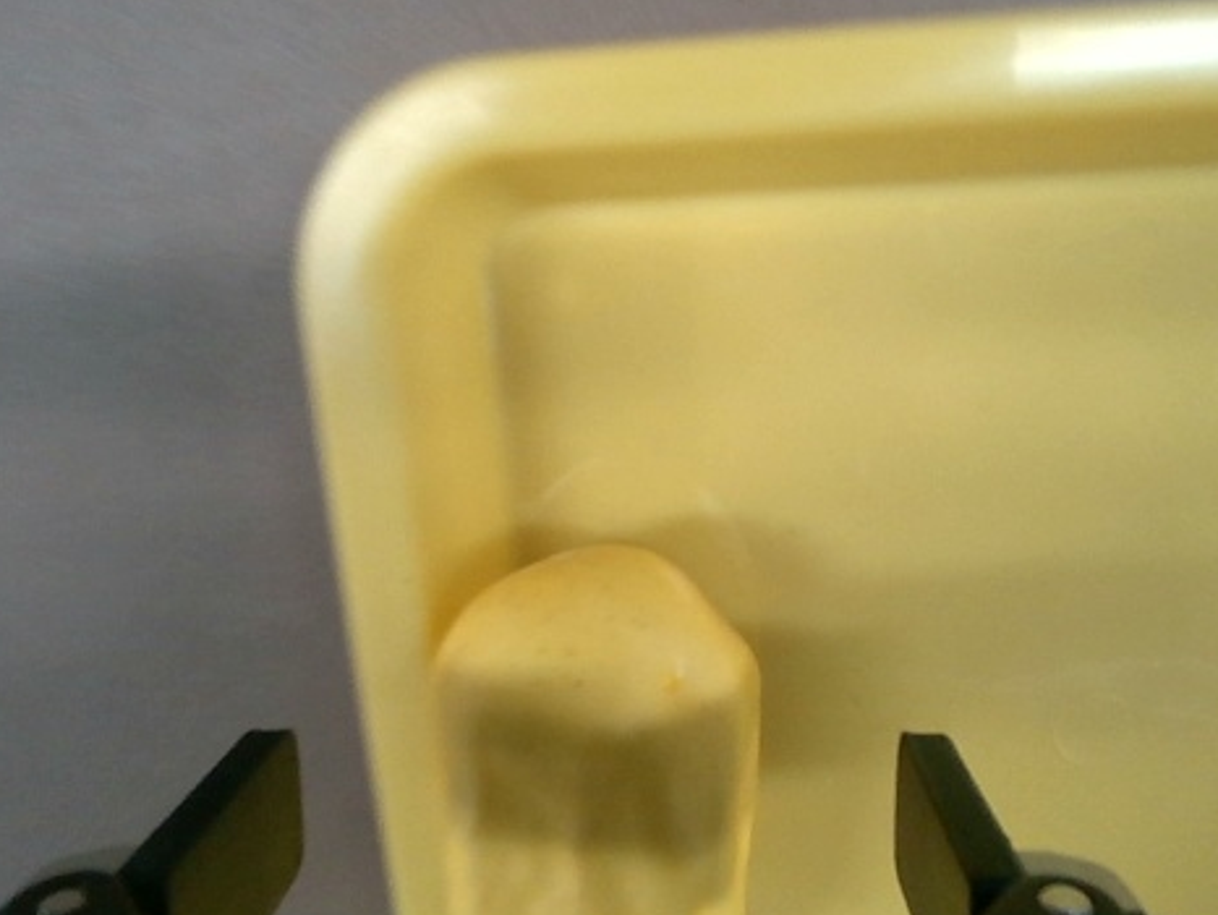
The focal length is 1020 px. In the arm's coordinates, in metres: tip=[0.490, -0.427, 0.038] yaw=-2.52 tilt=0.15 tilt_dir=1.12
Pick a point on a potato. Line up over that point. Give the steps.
Potato: at (597, 782)
Going straight down, the gripper lands at: (616, 755)
Offset right in the image ≈ -0.003 m
Offset up in the image ≈ -0.005 m
Image right, in the arm's axes = (cos(yaw), sin(yaw)) = (cos(-2.52), sin(-2.52)) = (-0.813, -0.582)
Image up, in the arm's axes = (-sin(yaw), cos(yaw)) = (0.582, -0.813)
Move = offset right · image right + offset up · image up = -0.003 · (-0.813, -0.582) + (-0.005) · (0.582, -0.813) = (0.000, 0.006) m
Target = tip + move = (0.490, -0.427) + (0.000, 0.006) = (0.490, -0.421) m
Length of the move = √(0.000² + 0.006²) = 0.006 m
Lined up before the move (within 0.02 m)? 0.006 < 0.02, so yes
